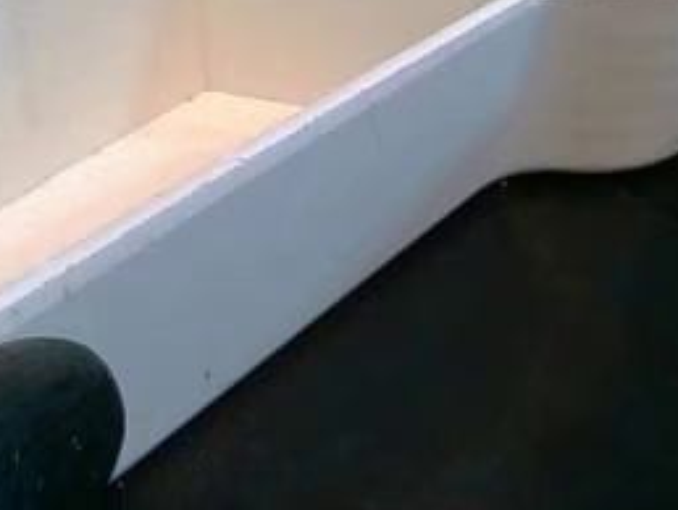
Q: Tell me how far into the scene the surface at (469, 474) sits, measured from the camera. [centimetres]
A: 13.4 centimetres
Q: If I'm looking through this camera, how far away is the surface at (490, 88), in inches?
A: 6.1 inches
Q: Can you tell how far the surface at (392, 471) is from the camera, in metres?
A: 0.133 metres
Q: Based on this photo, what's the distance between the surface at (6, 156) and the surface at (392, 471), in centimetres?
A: 7.9 centimetres
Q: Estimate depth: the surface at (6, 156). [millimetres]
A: 165 millimetres
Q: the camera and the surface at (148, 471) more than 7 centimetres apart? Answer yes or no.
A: yes
